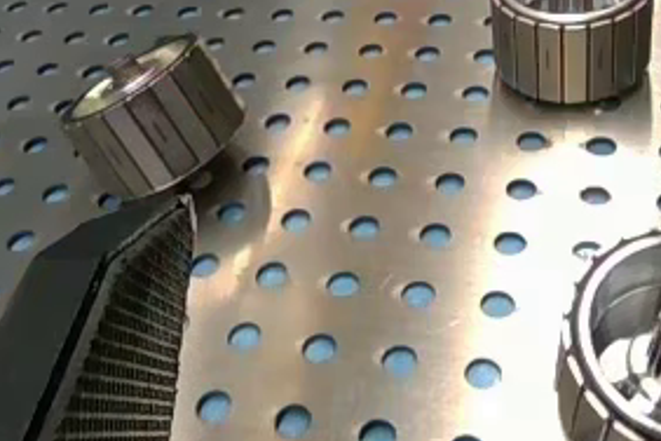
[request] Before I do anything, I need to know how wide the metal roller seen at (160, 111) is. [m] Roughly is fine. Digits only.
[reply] 0.04
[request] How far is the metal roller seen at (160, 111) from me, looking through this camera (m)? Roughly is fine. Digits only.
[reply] 0.20
